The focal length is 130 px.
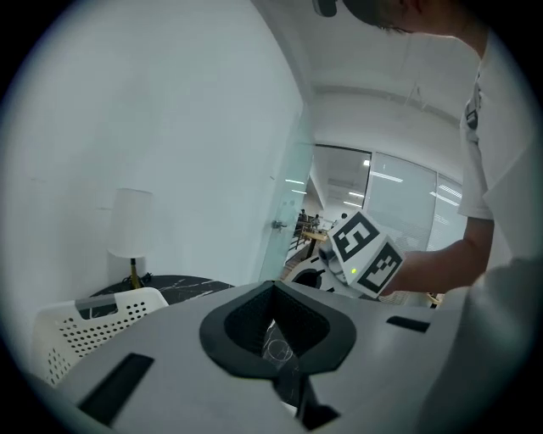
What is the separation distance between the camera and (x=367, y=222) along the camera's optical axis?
0.128 m

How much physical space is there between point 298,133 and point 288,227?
1114mm

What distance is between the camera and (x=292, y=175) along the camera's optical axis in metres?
1.336

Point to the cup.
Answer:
(277, 347)

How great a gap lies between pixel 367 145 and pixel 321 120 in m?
0.807

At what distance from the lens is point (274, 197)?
1.220m

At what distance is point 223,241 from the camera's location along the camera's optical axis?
78.6 centimetres

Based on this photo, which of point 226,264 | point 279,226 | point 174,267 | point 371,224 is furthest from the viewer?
point 279,226

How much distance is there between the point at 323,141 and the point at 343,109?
68.2 cm

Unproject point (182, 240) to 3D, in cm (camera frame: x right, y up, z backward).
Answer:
(-42.9, -10.9, -54.2)

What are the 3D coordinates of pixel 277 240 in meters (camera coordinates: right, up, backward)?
(0.058, -0.235, -1.322)

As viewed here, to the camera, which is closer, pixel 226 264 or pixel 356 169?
pixel 226 264

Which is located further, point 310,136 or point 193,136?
point 310,136

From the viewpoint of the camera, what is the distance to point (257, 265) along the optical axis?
1221mm

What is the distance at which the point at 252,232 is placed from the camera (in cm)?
104.8

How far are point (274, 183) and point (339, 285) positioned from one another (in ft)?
3.659

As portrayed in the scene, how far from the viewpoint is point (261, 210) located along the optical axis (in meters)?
1.090

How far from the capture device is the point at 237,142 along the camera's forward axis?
680 millimetres
